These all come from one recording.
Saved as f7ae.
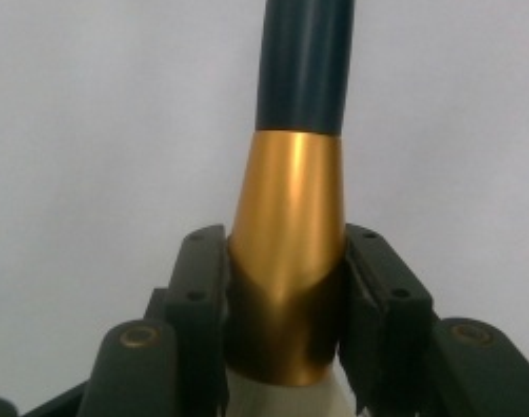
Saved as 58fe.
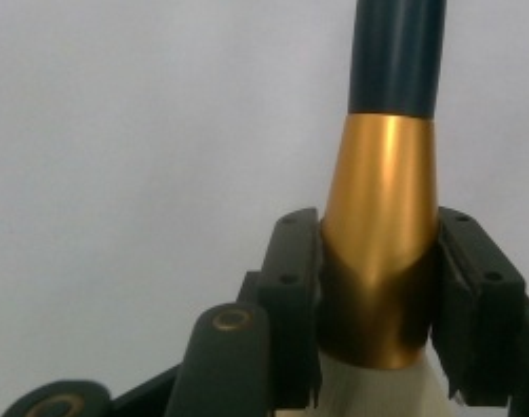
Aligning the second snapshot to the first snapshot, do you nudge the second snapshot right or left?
left
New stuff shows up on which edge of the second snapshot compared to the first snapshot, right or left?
left
